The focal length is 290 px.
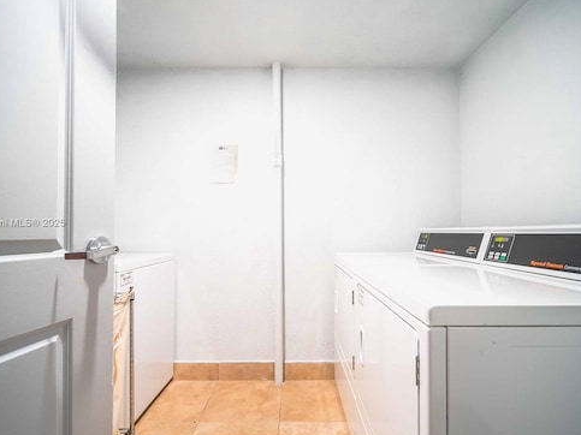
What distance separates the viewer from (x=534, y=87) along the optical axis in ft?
4.64

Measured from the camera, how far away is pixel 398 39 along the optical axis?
5.70ft

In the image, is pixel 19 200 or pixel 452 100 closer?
pixel 19 200

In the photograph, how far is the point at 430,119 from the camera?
2.04 meters

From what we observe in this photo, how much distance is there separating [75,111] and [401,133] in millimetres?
1923

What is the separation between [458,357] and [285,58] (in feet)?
6.42

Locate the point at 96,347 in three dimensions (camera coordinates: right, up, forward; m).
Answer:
(-0.47, -0.32, 0.70)

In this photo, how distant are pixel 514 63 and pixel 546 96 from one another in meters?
0.34

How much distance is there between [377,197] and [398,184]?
18 centimetres

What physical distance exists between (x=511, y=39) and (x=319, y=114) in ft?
3.75

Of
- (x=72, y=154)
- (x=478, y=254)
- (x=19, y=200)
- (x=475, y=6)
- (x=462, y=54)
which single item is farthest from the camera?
(x=462, y=54)

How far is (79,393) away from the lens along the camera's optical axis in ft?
2.09

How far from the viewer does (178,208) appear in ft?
6.71

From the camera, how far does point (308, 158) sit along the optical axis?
2.04m

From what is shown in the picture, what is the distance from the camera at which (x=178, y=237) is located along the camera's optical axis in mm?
2040

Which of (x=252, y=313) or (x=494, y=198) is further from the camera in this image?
(x=252, y=313)

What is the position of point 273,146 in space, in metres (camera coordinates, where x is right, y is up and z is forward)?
(-0.11, 0.50, 2.01)

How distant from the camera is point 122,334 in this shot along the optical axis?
4.30ft

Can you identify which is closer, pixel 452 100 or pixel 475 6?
pixel 475 6

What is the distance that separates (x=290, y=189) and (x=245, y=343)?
113cm

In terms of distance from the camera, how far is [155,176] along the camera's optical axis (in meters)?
2.05

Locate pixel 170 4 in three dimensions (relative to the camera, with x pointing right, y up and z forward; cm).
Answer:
(-62, 110, 151)

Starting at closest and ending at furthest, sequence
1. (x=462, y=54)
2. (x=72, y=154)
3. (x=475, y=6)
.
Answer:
1. (x=72, y=154)
2. (x=475, y=6)
3. (x=462, y=54)
